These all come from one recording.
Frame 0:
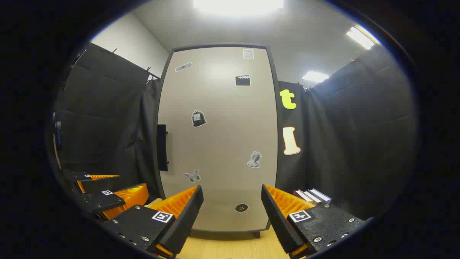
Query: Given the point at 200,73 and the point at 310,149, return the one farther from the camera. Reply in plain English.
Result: Of the point at 200,73 and the point at 310,149, the more distant from the viewpoint is the point at 310,149.
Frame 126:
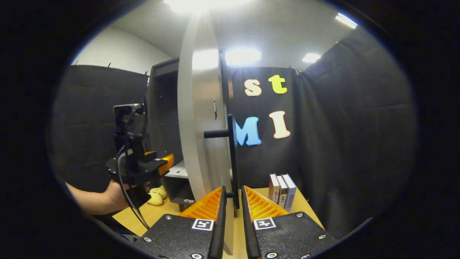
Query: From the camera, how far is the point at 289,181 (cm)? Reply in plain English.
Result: Along the camera's viewing axis, the point at 289,181 is 46 cm out.
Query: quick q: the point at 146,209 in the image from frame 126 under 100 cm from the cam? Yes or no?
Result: yes
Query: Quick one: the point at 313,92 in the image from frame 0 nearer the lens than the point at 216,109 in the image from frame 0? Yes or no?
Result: no
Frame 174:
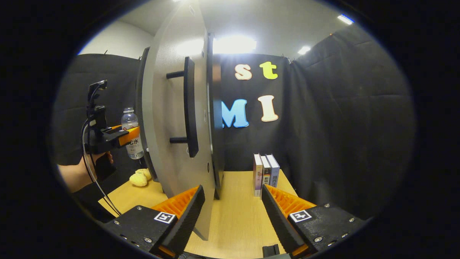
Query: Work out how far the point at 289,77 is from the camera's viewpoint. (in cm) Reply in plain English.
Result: The point at 289,77 lies at roughly 108 cm from the camera.
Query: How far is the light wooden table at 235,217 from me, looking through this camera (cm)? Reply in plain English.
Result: From the lens, the light wooden table at 235,217 is about 39 cm away.
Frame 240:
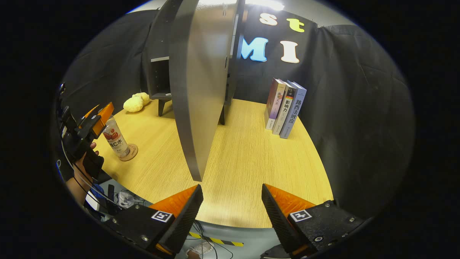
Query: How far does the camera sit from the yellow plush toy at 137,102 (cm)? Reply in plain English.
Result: From the lens, the yellow plush toy at 137,102 is about 46 cm away.
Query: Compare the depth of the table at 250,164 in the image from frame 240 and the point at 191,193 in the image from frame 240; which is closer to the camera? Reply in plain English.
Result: Comparing the table at 250,164 in the image from frame 240 with the point at 191,193 in the image from frame 240, the nearer to the camera is the point at 191,193 in the image from frame 240.
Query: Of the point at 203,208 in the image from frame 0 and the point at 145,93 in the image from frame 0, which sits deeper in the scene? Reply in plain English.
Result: Between the point at 145,93 in the image from frame 0 and the point at 203,208 in the image from frame 0, the one that lies farther from the camera is the point at 145,93 in the image from frame 0.
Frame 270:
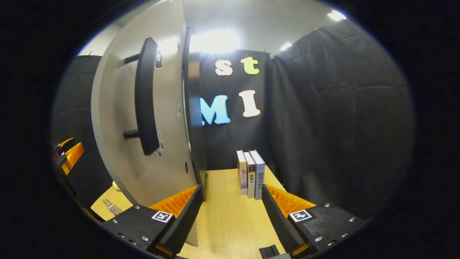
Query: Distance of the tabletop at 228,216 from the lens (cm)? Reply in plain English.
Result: Judging by eye, the tabletop at 228,216 is 37 cm from the camera.
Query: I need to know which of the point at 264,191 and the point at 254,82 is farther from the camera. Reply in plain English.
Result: Depth comparison of the point at 264,191 and the point at 254,82: the farther is the point at 254,82.
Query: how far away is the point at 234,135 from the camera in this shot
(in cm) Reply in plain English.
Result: Measured from the camera, the point at 234,135 is 103 cm away.
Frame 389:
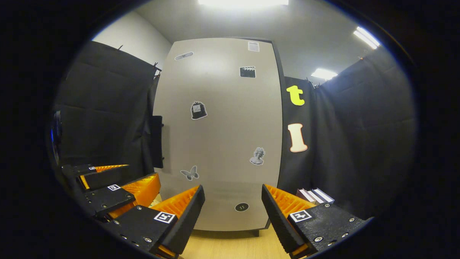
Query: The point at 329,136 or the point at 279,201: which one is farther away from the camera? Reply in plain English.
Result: Of the point at 329,136 and the point at 279,201, the more remote from the camera is the point at 329,136.
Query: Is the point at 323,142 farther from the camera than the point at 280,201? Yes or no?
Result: yes
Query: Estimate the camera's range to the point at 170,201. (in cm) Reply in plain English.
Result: Measured from the camera, the point at 170,201 is 9 cm away.
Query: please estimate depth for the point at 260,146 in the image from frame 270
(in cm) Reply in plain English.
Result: The picture puts the point at 260,146 in the image from frame 270 at a depth of 104 cm.
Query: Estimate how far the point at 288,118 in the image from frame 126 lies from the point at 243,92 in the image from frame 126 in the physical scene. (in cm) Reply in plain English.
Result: The point at 243,92 in the image from frame 126 and the point at 288,118 in the image from frame 126 sit about 55 cm from each other.
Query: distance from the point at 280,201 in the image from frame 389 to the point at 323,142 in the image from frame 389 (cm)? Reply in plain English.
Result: The Euclidean distance from the point at 280,201 in the image from frame 389 to the point at 323,142 in the image from frame 389 measures 98 cm.
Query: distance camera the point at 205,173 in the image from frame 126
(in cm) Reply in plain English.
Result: The depth of the point at 205,173 in the image from frame 126 is 12 cm.
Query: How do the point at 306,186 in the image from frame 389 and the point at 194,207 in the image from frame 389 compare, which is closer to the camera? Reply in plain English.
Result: Of the point at 194,207 in the image from frame 389 and the point at 306,186 in the image from frame 389, the one nearer the lens is the point at 194,207 in the image from frame 389.
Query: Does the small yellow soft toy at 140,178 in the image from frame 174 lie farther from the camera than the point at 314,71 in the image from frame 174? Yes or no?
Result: no
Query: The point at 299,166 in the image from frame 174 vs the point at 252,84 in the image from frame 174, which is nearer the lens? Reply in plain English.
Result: Comparing how far the point at 299,166 in the image from frame 174 and the point at 252,84 in the image from frame 174 are from the camera, the nearer is the point at 299,166 in the image from frame 174.
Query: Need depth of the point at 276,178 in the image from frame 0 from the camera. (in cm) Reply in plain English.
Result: The range from the camera to the point at 276,178 in the image from frame 0 is 30 cm.
